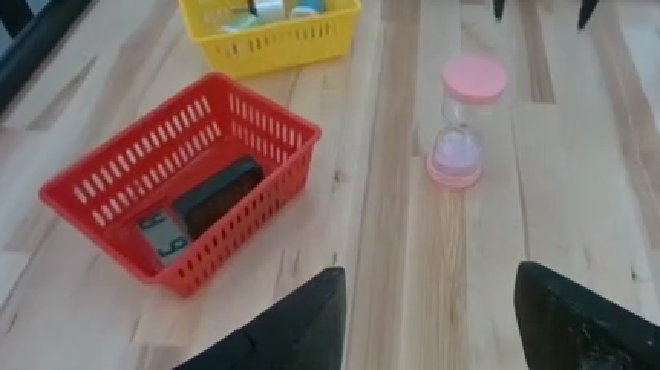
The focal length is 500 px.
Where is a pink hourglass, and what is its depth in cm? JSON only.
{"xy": [473, 75], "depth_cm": 32.9}
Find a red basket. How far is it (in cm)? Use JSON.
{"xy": [219, 123], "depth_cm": 40.5}
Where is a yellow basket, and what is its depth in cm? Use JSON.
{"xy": [280, 45], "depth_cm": 44.6}
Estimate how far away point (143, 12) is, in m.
0.524
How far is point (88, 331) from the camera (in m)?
0.315
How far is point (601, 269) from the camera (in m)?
0.356
